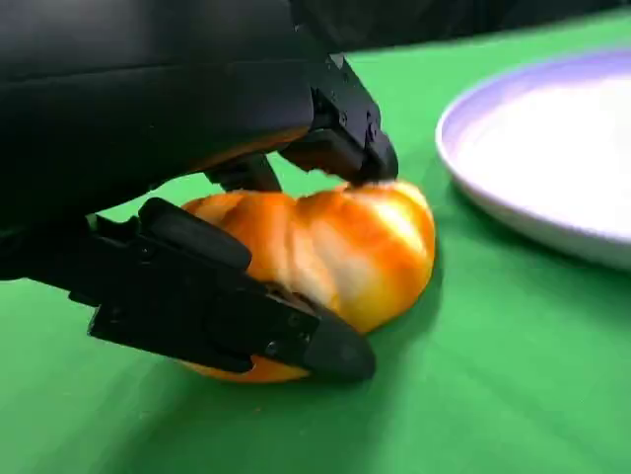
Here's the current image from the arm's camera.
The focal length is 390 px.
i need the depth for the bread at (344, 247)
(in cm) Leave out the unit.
11.5
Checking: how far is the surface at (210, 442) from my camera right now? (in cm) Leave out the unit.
10.8
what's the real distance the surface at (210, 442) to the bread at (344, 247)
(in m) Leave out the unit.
0.067
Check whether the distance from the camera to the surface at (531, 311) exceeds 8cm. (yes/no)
Yes.
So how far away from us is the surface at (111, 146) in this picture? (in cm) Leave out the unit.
5.9
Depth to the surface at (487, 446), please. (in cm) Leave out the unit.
8.9
